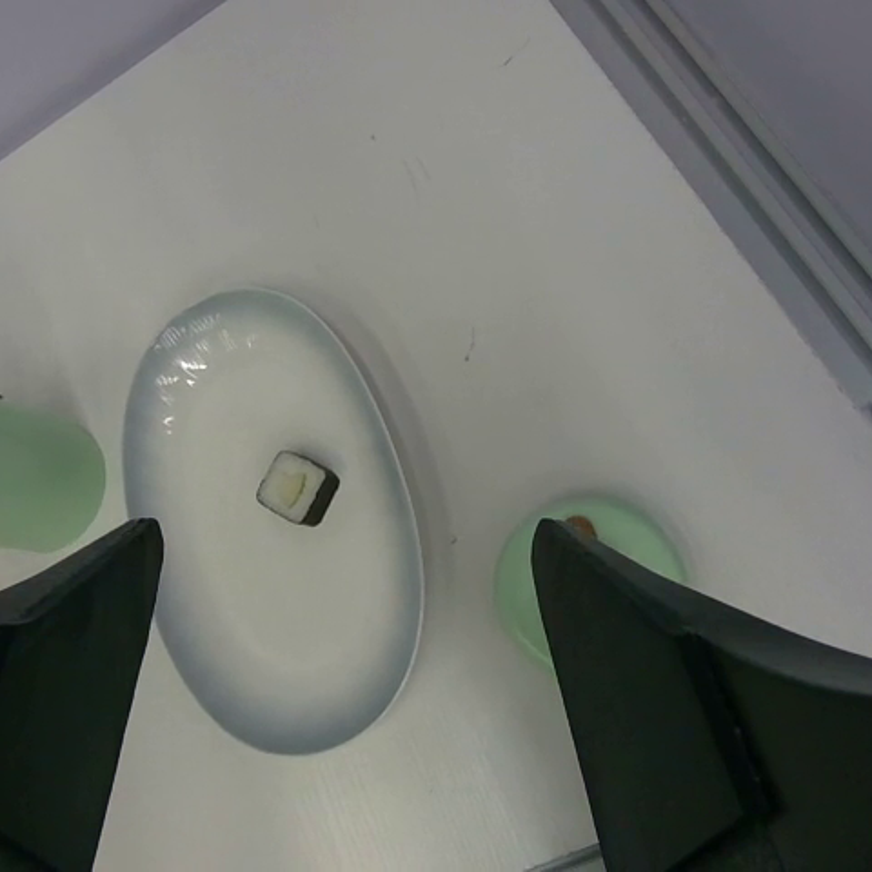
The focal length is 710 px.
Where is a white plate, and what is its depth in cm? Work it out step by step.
Pixel: (291, 622)
Endpoints: (217, 297), (329, 746)
Size in the image = sqrt((329 - 217)**2 + (746 - 297)**2) = 463 px
True size ~ 30.9 cm
Depth = focal length * true size / size in the image = 710 * 30.9 / 463 = 47.4 cm
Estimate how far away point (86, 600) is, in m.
0.109
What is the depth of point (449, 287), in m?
0.490
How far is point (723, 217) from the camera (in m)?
0.446
